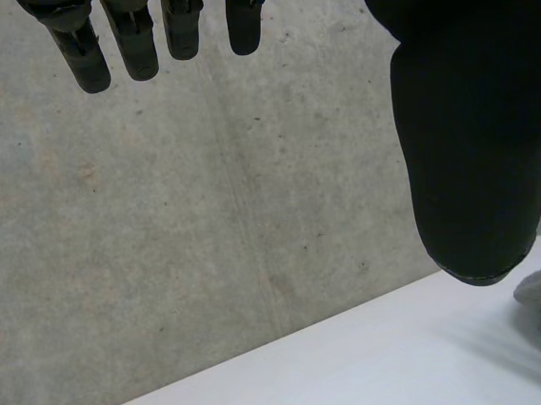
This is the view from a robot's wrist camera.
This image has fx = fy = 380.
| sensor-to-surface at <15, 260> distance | 0.61 m. |
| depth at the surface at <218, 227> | 0.70 m. |
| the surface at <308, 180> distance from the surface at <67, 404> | 0.59 m. |
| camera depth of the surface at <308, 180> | 0.75 m. |
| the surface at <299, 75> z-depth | 0.75 m. |
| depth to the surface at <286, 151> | 0.74 m. |
